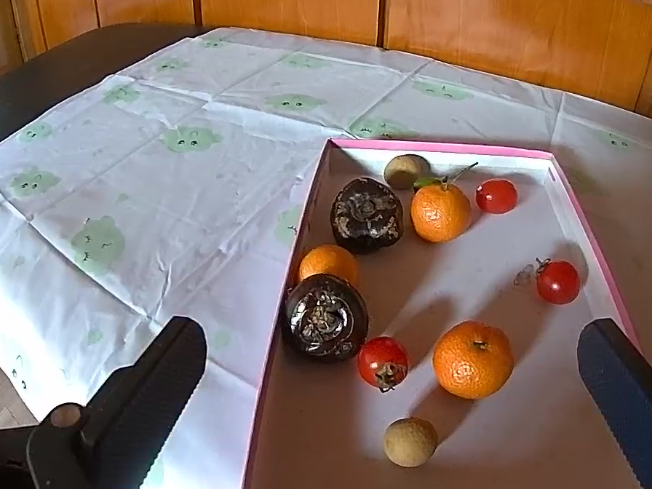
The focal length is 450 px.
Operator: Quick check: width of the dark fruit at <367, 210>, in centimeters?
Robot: ~4.7 centimeters.
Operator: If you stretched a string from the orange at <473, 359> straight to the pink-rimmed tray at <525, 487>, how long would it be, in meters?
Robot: ~0.072 meters.
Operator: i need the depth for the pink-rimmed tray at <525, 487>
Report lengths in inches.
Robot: ~6.8 inches.
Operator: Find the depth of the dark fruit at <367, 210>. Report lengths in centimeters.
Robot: ~29.1 centimeters.
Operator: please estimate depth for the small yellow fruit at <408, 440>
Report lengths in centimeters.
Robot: ~17.2 centimeters.
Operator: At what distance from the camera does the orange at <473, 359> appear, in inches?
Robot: ~7.8 inches.
